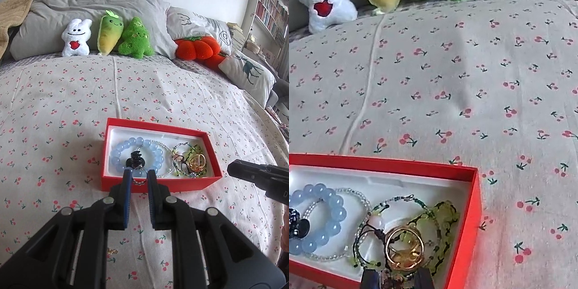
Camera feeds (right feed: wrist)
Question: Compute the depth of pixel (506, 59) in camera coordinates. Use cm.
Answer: 34.1 centimetres

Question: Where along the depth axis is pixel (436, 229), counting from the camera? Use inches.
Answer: 7.3 inches

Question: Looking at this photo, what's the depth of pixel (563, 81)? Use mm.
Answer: 312 millimetres

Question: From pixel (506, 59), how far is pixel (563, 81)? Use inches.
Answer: 2.9 inches

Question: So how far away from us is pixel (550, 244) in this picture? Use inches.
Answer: 7.7 inches

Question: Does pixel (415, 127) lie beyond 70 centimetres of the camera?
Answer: no

